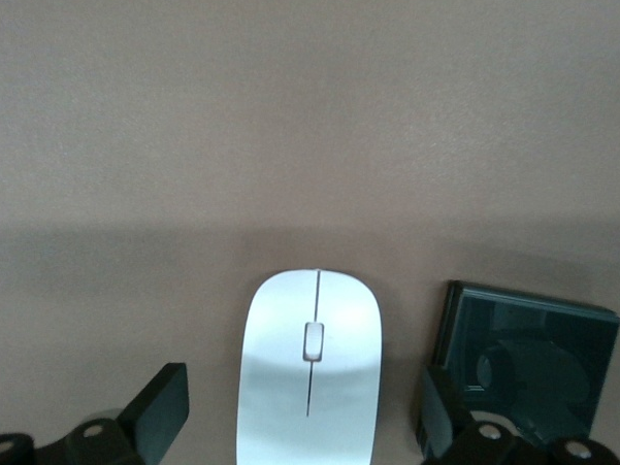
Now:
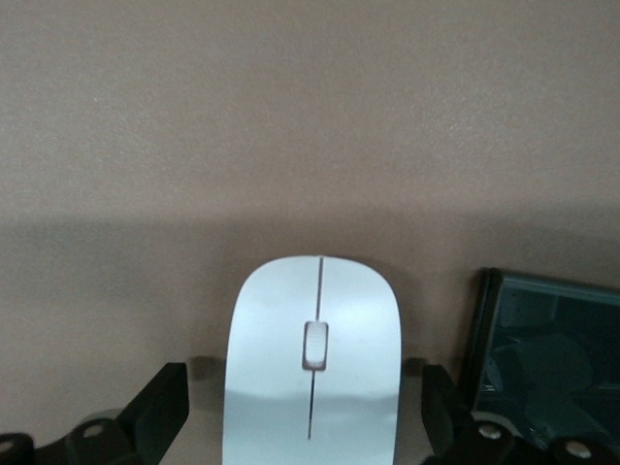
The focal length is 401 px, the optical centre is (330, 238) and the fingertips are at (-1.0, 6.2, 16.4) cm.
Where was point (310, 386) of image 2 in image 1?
[309, 374]
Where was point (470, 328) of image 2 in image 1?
[438, 330]
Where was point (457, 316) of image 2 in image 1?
[427, 319]
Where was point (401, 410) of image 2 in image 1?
[381, 397]
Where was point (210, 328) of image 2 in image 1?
[226, 327]
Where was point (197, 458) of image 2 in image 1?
[212, 434]
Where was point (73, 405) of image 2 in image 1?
[96, 389]
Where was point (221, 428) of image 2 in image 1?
[236, 404]
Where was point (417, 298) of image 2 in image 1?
[395, 304]
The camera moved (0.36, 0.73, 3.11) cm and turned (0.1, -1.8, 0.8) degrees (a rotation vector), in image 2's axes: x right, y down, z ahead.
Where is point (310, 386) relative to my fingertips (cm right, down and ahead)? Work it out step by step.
In image 1: (309, 374)
Lens distortion: small
With the camera's turn undone = (309, 374) rotated by (-0.1, 1.8, -0.8) degrees = (324, 375)
Shift in x = 324 - 310 = 14 px
Pixels from centre = 324 - 330 = -6 px
Depth = (focal length * move right - pixels from centre * move ahead) / shift = (401 * 0.36 - (-6) * 3.11) / 14 = (144.36 - (-18.66)) / 14 = 163.02 / 14 = 11.6 cm
Right of the camera = (x - centre x) * depth / focal length = (310 - 330) * 11.6 / 401 = -0.6 cm
Down from the camera = (y - centre y) * depth / focal length = (386 - 238) * 11.6 / 401 = 4.3 cm
From the fingertips = (right, down, depth) - fingertips = (-0.6, 4.3, 11.6) - (-1.0, 6.2, 16.4) = (0.4, -1.9, -4.8) cm
If I closed now, would that point be between the fingertips? no
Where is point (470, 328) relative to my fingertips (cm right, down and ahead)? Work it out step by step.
In image 1: (438, 330)
Lens distortion: small
With the camera's turn undone = (438, 330) rotated by (-0.1, 1.8, -0.8) degrees = (453, 330)
Shift in x = 453 - 470 = -17 px
Pixels from centre = 453 - 330 = 123 px
Depth = (focal length * move right - pixels from centre * move ahead) / shift = (401 * 0.36 - 123 * 3.11) / (-17) = (144.36 - 382.53) / (-17) = -238.17 / (-17) = 14.0 cm
Right of the camera = (x - centre x) * depth / focal length = (470 - 330) * 14.0 / 401 = 4.9 cm
Down from the camera = (y - centre y) * depth / focal length = (328 - 238) * 14.0 / 401 = 3.1 cm
From the fingertips = (right, down, depth) - fingertips = (4.9, 3.1, 14.0) - (-1.0, 6.2, 16.4) = (5.9, -3.1, -2.4) cm
If I closed now, would that point be between the fingertips? no
